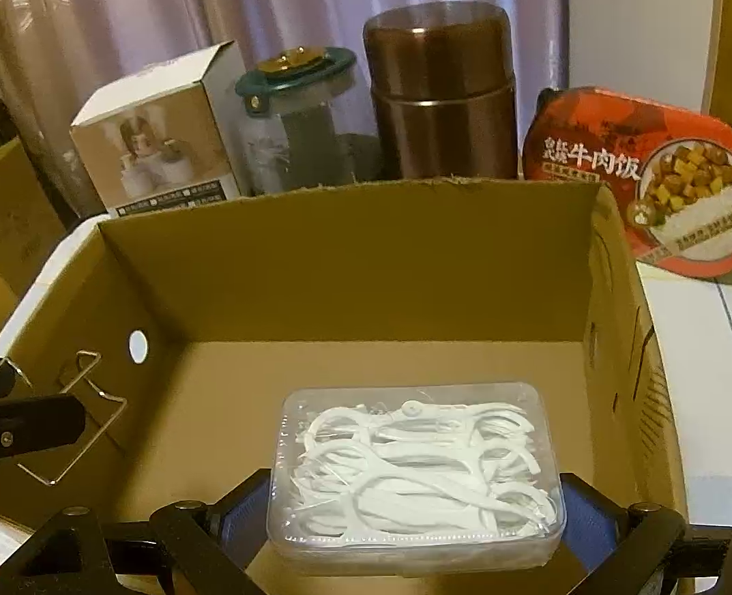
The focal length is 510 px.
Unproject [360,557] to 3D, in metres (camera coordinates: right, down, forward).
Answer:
(-0.002, 0.058, 0.104)

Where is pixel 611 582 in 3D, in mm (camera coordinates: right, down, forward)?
(35, 41, 59)

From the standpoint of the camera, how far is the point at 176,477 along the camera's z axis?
31.2cm

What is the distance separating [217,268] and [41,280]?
36.8 cm

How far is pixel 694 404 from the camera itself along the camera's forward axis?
269 mm

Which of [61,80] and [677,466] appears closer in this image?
[677,466]

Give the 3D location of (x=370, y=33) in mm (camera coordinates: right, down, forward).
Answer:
(-1, -193, 337)

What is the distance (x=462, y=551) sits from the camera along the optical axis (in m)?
0.103

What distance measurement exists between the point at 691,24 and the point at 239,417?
0.539 meters

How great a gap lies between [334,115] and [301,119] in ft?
0.087

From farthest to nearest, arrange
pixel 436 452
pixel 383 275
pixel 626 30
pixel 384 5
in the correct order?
1. pixel 384 5
2. pixel 626 30
3. pixel 383 275
4. pixel 436 452

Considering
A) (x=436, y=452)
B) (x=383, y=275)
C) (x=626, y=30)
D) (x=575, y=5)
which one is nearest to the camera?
(x=436, y=452)

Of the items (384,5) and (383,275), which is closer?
(383,275)

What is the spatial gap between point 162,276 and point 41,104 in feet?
5.027

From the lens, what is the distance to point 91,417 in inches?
11.93

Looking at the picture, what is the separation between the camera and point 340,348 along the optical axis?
36.1cm

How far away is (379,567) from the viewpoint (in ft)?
0.345

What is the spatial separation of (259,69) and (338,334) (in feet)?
0.740

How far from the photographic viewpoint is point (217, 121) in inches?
14.93

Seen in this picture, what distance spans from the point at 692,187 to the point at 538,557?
0.324 meters

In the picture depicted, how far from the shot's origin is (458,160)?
0.370m

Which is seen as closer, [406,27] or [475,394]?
[475,394]

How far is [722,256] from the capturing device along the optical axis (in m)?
0.318
